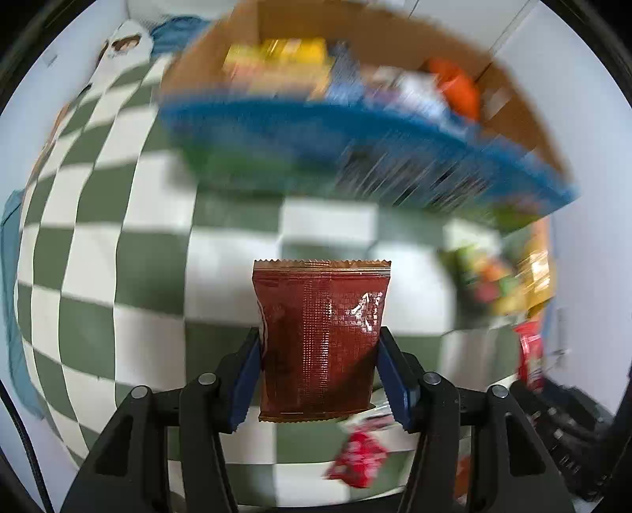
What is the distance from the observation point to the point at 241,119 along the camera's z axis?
0.112m

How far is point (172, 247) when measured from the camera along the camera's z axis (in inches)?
7.32

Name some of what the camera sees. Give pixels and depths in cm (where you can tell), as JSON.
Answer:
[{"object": "open cardboard box", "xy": [356, 79], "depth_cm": 19.6}, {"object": "small red packet", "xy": [356, 458]}, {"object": "dark brown snack packet", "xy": [321, 339], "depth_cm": 10.4}]

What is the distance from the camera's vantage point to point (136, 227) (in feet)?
0.592

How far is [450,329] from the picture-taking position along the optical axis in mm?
217

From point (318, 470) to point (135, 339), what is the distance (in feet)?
0.711

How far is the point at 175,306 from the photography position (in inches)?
7.11

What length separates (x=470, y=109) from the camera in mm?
219

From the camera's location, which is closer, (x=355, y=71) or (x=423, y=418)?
(x=423, y=418)

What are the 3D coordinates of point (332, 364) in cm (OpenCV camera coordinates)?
(0.4, 4.1, 10.5)

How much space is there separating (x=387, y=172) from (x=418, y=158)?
0.090ft

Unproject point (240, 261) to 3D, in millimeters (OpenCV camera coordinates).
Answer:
(-69, -11, 195)

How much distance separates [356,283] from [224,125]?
11.7 centimetres

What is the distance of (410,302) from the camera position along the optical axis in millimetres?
213

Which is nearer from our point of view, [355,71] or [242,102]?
[242,102]

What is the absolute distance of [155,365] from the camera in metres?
0.170

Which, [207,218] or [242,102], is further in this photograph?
[207,218]

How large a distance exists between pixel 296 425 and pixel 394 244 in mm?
188
